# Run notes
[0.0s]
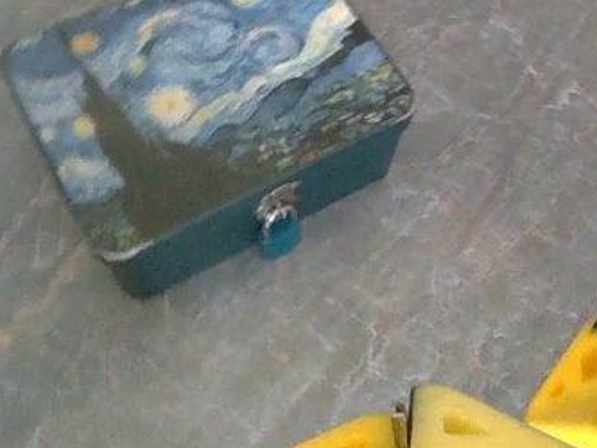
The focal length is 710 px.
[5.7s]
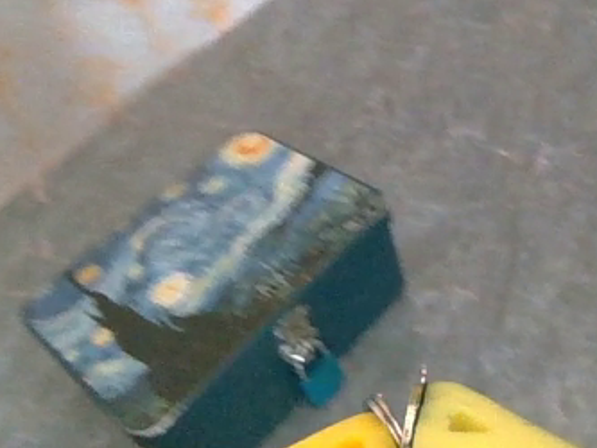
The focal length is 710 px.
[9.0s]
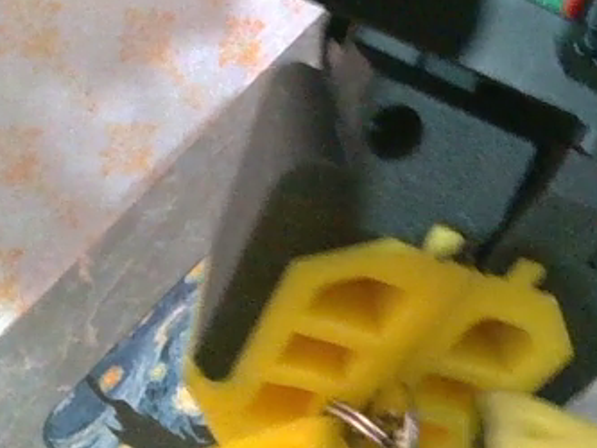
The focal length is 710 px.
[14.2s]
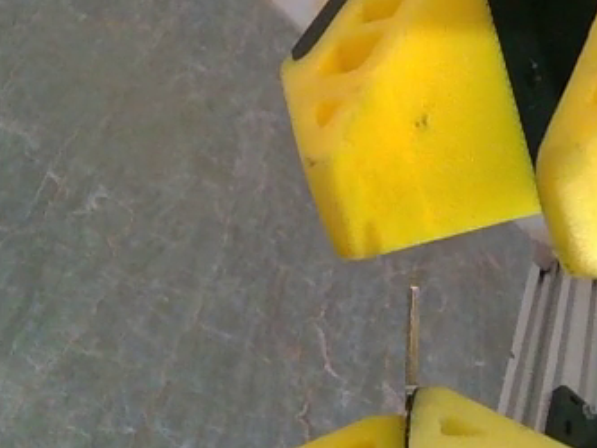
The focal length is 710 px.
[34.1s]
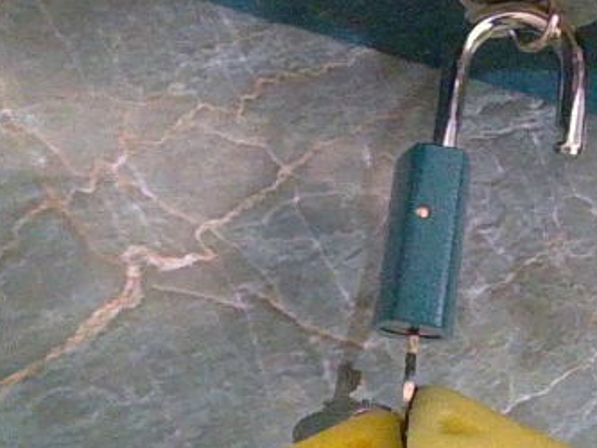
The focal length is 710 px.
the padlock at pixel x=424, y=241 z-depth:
9.1 cm
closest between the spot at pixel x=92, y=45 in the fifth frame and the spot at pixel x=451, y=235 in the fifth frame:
The spot at pixel x=451, y=235 in the fifth frame
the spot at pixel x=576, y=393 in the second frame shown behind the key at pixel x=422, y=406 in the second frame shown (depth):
26.7 cm
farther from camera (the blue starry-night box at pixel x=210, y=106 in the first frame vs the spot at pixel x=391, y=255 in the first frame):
The spot at pixel x=391, y=255 in the first frame
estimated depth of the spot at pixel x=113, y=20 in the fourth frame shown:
59.3 cm
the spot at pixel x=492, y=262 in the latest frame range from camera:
14.5 cm
